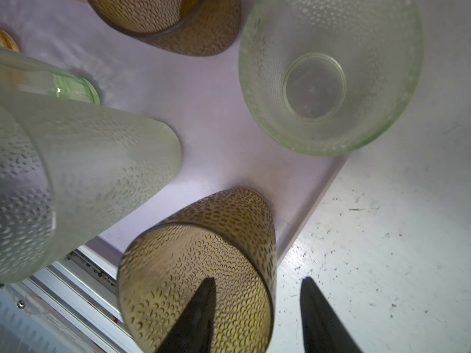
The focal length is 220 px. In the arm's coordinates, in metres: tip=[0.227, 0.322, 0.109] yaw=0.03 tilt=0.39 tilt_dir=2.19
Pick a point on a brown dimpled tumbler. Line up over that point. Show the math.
Brown dimpled tumbler: pixel (218, 214)
Where the gripper would land: (280, 209)
Offset right in the picture ≈ -0.022 m
Offset up in the picture ≈ 0.025 m (measured parallel to the ground, though from here the point appears below the landing spot)
Picture right, in the arm's axes = (cos(yaw), sin(yaw)) = (cos(0.03), sin(0.03)) = (1.000, 0.030)
Picture up, in the arm's axes = (-sin(yaw), cos(yaw)) = (-0.030, 1.000)
Move = offset right × picture right + offset up × picture up = -0.022 × (1.000, 0.030) + 0.025 × (-0.030, 1.000) = (-0.023, 0.024) m
Target = tip + move = (0.227, 0.322) + (-0.023, 0.024) = (0.204, 0.346) m
Length of the move = √((-0.023)² + 0.024²) = 0.033 m
Lined up before the move (within 0.02 m)? 0.033 ≥ 0.02, so no
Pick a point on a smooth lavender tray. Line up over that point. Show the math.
Smooth lavender tray: pixel (205, 108)
Where the gripper would land: (280, 209)
Offset right in the picture ≈ -0.064 m
Offset up in the picture ≈ 0.080 m
Picture right, in the arm's axes = (cos(yaw), sin(yaw)) = (cos(0.03), sin(0.03)) = (1.000, 0.030)
Picture up, in the arm's axes = (-sin(yaw), cos(yaw)) = (-0.030, 1.000)
Move = offset right × picture right + offset up × picture up = -0.064 × (1.000, 0.030) + 0.080 × (-0.030, 1.000) = (-0.066, 0.078) m
Target = tip + move = (0.227, 0.322) + (-0.066, 0.078) = (0.161, 0.400) m
Length of the move = √((-0.066)² + 0.078²) = 0.102 m
Lined up before the move (within 0.02 m)? 0.102 ≥ 0.02, so no
